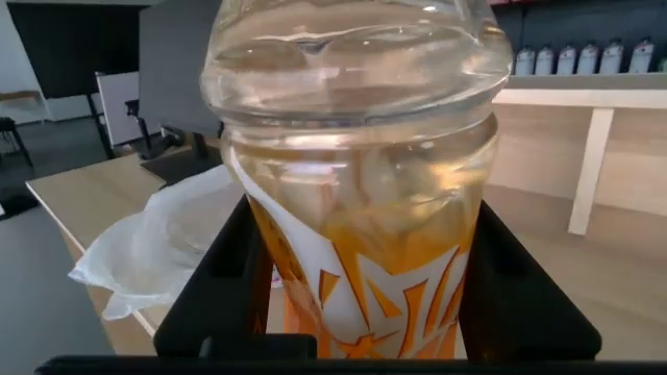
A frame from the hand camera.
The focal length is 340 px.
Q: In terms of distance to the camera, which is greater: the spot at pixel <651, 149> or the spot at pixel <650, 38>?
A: the spot at pixel <650, 38>
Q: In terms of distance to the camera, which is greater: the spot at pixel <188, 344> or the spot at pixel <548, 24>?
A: the spot at pixel <548, 24>
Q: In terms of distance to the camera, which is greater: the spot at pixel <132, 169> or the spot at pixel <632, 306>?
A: the spot at pixel <132, 169>
